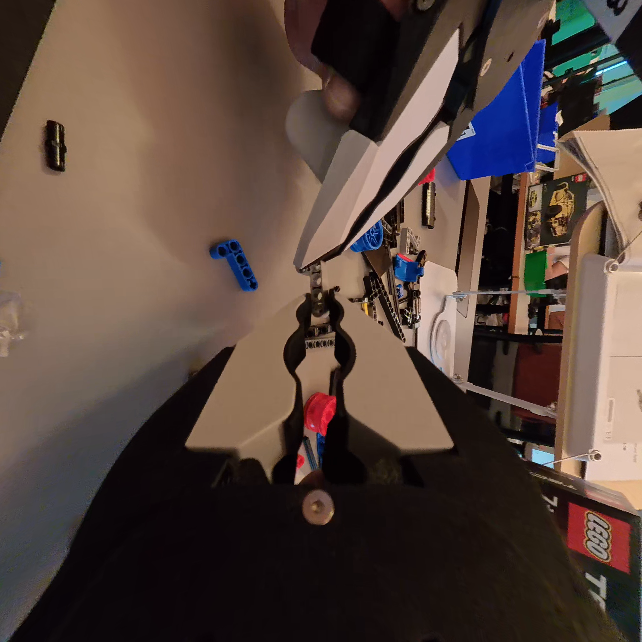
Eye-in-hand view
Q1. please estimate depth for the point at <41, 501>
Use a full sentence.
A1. The estimated depth of the point at <41, 501> from the camera is 10.2 cm.

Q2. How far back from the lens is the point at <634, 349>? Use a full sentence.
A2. From the lens, the point at <634, 349> is about 27.7 cm away.

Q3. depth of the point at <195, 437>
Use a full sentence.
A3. From the lens, the point at <195, 437> is about 6.5 cm away.

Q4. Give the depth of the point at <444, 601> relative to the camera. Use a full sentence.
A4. The point at <444, 601> sits 3.9 cm from the camera.

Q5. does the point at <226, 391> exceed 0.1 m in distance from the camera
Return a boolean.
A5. false

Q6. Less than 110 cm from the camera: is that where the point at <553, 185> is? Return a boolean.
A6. false

